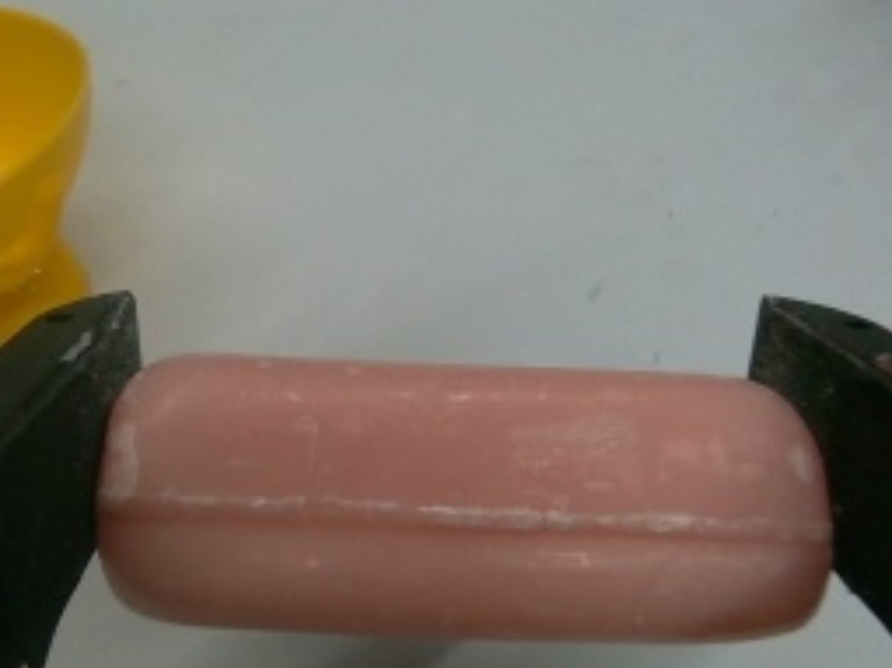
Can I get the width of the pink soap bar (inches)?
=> Roughly 1 inch
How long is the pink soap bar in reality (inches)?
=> Roughly 3 inches
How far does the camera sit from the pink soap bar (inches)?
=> Roughly 3 inches
